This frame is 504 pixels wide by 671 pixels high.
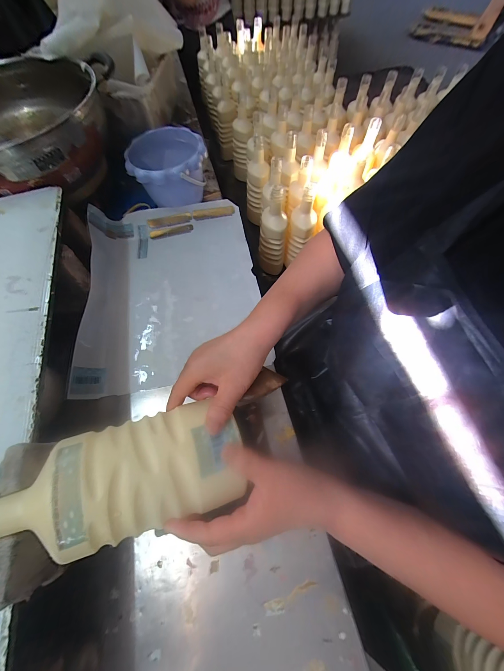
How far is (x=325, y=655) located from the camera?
0.273 metres

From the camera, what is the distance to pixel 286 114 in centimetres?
74.7

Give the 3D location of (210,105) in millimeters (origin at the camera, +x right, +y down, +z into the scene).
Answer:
(-172, -960, 1055)

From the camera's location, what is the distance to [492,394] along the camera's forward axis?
18.0 centimetres

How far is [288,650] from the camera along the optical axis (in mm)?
276

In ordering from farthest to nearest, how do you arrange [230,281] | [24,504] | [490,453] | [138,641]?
[230,281]
[138,641]
[24,504]
[490,453]

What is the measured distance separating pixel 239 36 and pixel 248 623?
1.859m

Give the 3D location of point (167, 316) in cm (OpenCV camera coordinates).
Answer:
(-15.0, -3.4, 44.8)

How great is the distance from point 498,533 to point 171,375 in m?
0.400

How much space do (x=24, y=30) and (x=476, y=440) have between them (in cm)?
130.3

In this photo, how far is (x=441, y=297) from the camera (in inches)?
7.88

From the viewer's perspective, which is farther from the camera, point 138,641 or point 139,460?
point 138,641

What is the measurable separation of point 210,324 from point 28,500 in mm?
305

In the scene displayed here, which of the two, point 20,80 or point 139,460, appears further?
point 20,80

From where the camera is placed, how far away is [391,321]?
0.742 feet

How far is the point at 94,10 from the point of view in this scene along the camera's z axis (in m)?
0.453

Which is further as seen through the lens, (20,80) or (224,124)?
(224,124)

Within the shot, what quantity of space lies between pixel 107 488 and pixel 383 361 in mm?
271

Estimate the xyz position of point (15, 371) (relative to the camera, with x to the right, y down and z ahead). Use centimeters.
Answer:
(-27.3, 4.1, 29.1)

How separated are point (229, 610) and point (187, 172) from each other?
646mm

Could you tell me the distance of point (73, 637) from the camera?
27.7 cm

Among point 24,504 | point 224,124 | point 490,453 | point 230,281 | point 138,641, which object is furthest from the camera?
point 224,124

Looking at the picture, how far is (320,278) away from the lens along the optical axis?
12.91 inches
